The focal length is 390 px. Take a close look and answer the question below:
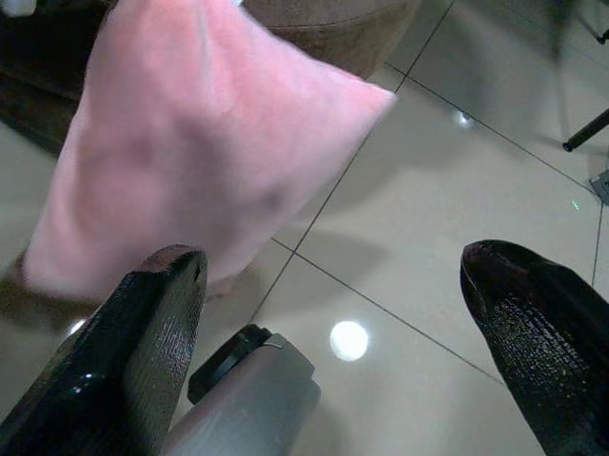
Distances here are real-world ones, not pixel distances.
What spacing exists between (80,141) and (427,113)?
2.568 feet

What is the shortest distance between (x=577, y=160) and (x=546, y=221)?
245 millimetres

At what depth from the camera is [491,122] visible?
94.7 centimetres

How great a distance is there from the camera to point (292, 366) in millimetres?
297

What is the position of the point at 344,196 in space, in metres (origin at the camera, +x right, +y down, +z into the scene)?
(0.085, -0.056, 0.755)

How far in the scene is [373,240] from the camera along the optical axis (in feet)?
2.380

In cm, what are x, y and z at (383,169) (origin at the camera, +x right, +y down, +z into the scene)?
(17.1, -11.5, 80.9)

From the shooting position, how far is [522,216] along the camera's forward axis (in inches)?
33.00

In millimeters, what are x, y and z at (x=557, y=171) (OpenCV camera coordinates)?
(614, -128, 925)

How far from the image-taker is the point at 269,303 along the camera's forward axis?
625 millimetres

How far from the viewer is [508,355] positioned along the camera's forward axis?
0.083 meters

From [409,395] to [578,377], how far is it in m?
0.613

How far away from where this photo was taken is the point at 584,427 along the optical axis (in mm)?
66

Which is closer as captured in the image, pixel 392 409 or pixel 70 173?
pixel 70 173

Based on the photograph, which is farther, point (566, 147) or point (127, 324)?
point (566, 147)

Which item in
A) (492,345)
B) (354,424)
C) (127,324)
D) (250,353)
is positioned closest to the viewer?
(127,324)

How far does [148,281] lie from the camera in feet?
0.244

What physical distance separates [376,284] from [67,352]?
2.146 ft

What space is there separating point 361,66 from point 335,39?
0.084 metres

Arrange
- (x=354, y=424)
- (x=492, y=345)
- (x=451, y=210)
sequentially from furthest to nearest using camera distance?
(x=451, y=210) → (x=354, y=424) → (x=492, y=345)

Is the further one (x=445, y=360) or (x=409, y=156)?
(x=409, y=156)

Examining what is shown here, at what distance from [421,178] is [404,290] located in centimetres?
26.0

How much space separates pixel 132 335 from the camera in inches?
2.47
